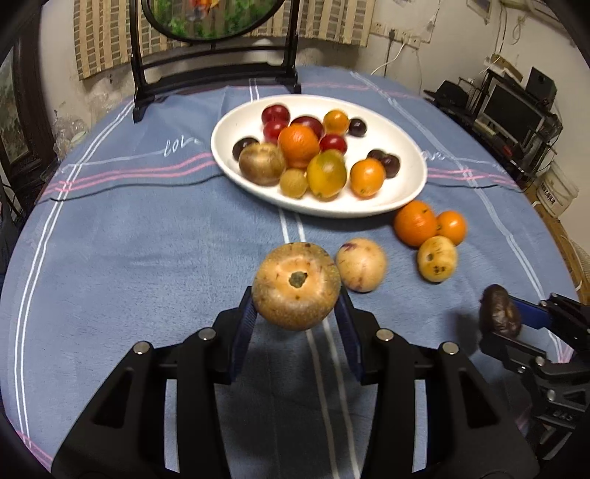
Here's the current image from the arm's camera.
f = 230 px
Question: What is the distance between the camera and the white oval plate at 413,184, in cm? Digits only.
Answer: 21.4

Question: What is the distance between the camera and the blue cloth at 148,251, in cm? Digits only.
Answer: 16.5

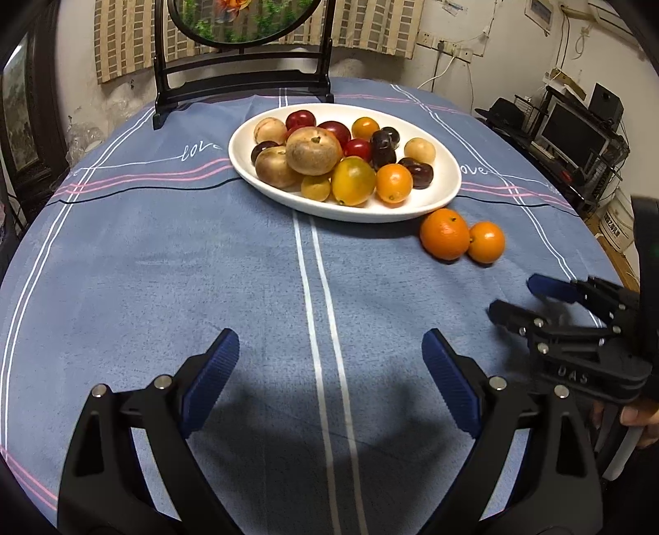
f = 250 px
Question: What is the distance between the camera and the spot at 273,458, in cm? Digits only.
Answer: 9.9

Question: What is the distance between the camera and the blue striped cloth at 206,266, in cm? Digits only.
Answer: 16.8

